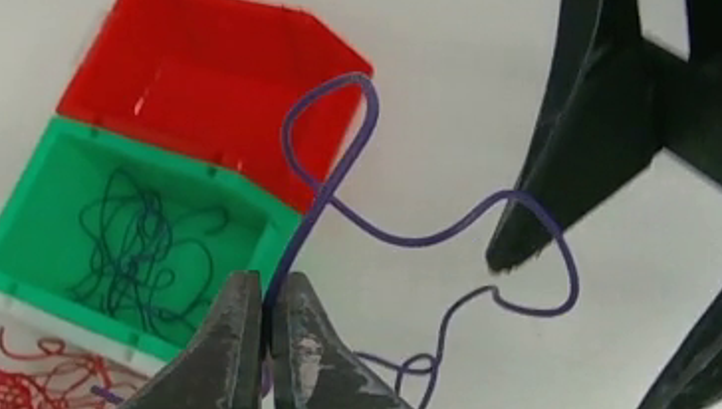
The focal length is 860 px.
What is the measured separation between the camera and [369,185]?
0.597 meters

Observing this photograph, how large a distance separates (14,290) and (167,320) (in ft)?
0.339

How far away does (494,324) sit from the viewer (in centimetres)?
55.5

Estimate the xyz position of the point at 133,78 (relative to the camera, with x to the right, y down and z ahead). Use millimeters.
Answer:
(-168, -93, 615)

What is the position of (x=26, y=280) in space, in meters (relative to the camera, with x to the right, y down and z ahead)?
(-0.220, 0.050, 0.547)

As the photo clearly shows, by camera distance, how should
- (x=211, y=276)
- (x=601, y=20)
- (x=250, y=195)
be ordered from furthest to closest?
(x=211, y=276)
(x=250, y=195)
(x=601, y=20)

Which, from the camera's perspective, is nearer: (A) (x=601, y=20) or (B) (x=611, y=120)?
(A) (x=601, y=20)

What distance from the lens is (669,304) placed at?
1.799ft

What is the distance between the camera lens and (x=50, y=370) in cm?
54.9

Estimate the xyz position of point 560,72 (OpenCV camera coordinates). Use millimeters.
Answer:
(64, -43, 286)

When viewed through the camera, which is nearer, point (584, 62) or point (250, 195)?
point (584, 62)

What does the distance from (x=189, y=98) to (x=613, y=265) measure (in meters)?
0.320

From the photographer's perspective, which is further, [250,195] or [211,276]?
[211,276]

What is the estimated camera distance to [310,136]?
563 mm

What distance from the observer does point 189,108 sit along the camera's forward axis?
632 mm

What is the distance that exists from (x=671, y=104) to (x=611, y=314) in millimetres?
275

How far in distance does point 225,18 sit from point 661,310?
340mm

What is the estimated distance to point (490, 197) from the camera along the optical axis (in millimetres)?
545

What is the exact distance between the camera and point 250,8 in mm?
567

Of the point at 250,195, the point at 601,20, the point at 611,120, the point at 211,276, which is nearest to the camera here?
the point at 601,20

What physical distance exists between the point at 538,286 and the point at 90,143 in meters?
0.304

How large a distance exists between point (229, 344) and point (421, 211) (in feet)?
1.591

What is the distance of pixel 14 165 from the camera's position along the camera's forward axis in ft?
2.077
